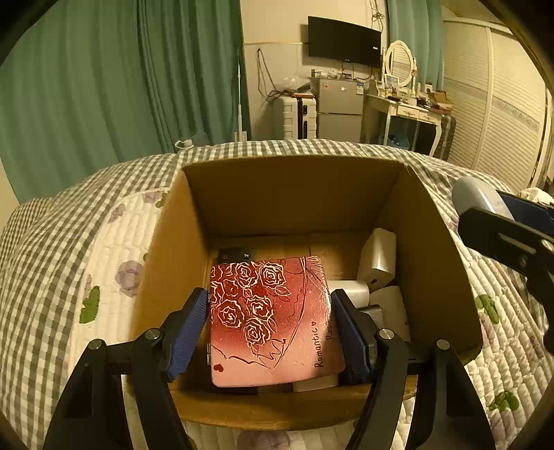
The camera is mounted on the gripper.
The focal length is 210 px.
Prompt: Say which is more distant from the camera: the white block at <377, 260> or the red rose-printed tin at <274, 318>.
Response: white block

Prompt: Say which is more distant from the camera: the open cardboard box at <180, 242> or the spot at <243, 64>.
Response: spot at <243, 64>

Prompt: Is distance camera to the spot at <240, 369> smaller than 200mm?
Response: yes

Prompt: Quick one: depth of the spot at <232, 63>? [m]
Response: 1.435

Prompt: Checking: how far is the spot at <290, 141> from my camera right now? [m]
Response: 0.420

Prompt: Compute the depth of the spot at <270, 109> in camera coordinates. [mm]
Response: 1712

